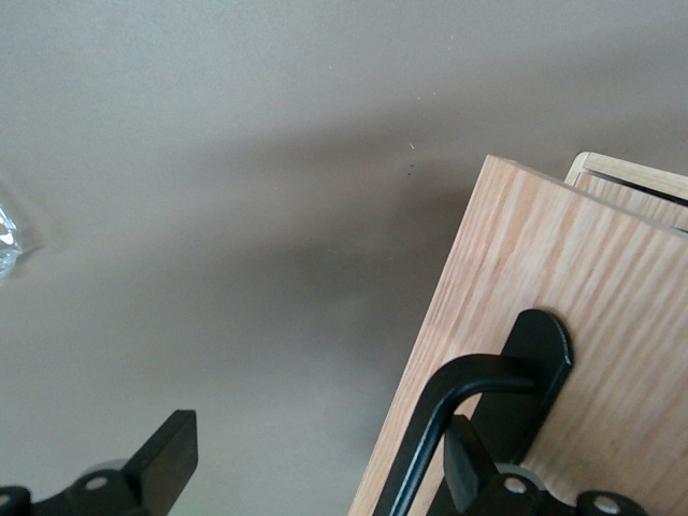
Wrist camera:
[request] I'd like the distance from the camera to the top drawer at x=559, y=291. Answer in centimetres. Digits only.
[reply] 14.2
[request] I'd like the distance from the camera to the spot at x=195, y=433. Answer in centimetres. Digits only.
[reply] 14.7
[request] I'd like the distance from the camera to the black bar handle at x=456, y=403. Answer in centimetres. Digits only.
[reply] 13.9
[request] I'd like the distance from the camera to the spot at x=315, y=470. Answer in centimetres. Digits only.
[reply] 50.1
